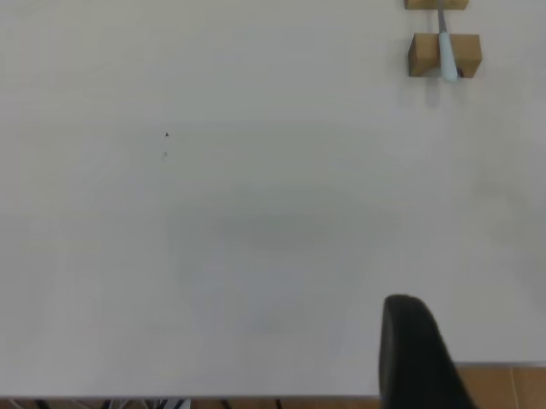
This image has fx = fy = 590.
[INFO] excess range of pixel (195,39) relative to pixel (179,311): 115 millimetres
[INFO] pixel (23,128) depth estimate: 550 millimetres
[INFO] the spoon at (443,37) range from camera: 547 millimetres
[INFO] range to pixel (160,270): 493 millimetres
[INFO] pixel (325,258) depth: 498 millimetres
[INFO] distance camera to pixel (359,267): 494 millimetres
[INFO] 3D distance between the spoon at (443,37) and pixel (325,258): 234 millimetres
